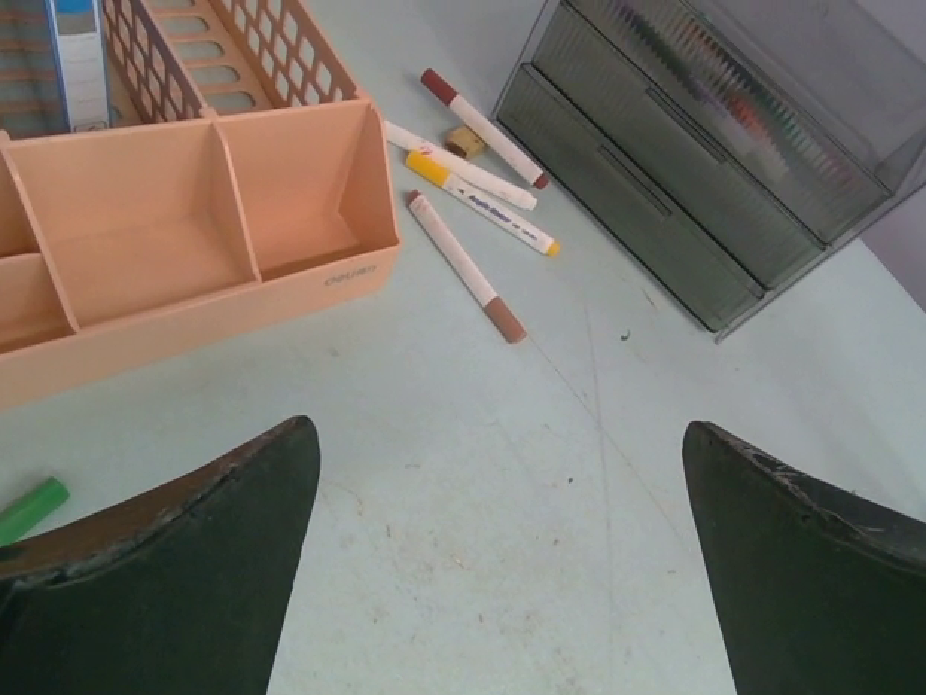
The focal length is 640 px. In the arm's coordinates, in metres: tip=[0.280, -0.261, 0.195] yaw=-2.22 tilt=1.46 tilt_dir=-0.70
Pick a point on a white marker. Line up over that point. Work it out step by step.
White marker: pixel (436, 174)
Going straight down, the gripper lands at: (343, 600)
Gap right in the picture ≈ 0.024 m
Gap up in the picture ≈ 0.281 m
Picture right, in the arm's axes = (cos(yaw), sin(yaw)) = (cos(-2.22), sin(-2.22)) = (-0.605, -0.797)
Picture up, in the arm's axes = (-sin(yaw), cos(yaw)) = (0.797, -0.605)
Move = gap right · picture right + gap up · picture up = 0.024 · (-0.605, -0.797) + 0.281 · (0.797, -0.605) = (0.209, -0.189) m
Goal = tip + move = (0.280, -0.261) + (0.209, -0.189) = (0.489, -0.450) m
Distance to move = √(0.209² + (-0.189)²) = 0.282 m
Lined up before the move (within 0.02 m)? 0.282 ≥ 0.02, so no
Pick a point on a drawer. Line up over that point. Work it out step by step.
Drawer: pixel (612, 186)
Going straight down, the gripper lands at: (343, 600)
Gap right in the picture ≈ 0.150 m
Gap up in the picture ≈ 0.294 m
Picture right, in the arm's axes = (cos(yaw), sin(yaw)) = (cos(-2.22), sin(-2.22)) = (-0.605, -0.797)
Picture up, in the arm's axes = (-sin(yaw), cos(yaw)) = (0.797, -0.605)
Move = gap right · picture right + gap up · picture up = 0.150 · (-0.605, -0.797) + 0.294 · (0.797, -0.605) = (0.144, -0.297) m
Goal = tip + move = (0.280, -0.261) + (0.144, -0.297) = (0.424, -0.558) m
Distance to move = √(0.144² + (-0.297)²) = 0.330 m
Lined up before the move (within 0.02 m)? 0.330 ≥ 0.02, so no
